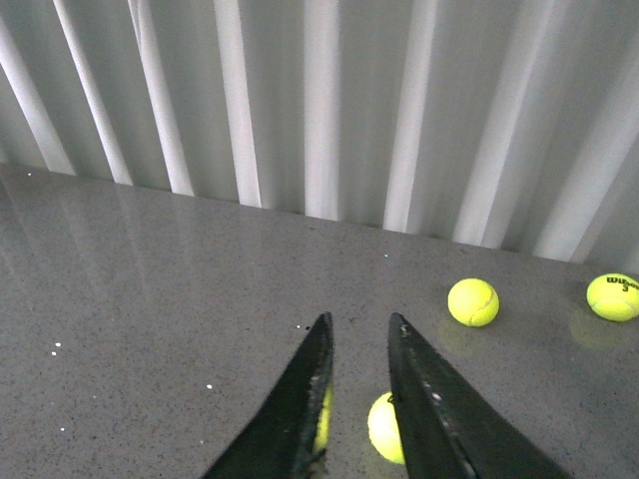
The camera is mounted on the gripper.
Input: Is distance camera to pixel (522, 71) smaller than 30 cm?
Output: no
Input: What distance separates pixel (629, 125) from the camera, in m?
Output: About 0.54 m from the camera.
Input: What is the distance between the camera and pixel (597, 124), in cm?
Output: The camera is 56 cm from pixel (597, 124).
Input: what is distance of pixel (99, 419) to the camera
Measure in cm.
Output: Looks like 42 cm.
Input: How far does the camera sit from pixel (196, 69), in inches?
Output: Looks like 26 in.
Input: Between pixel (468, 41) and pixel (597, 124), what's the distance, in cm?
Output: Roughly 22 cm in a straight line.
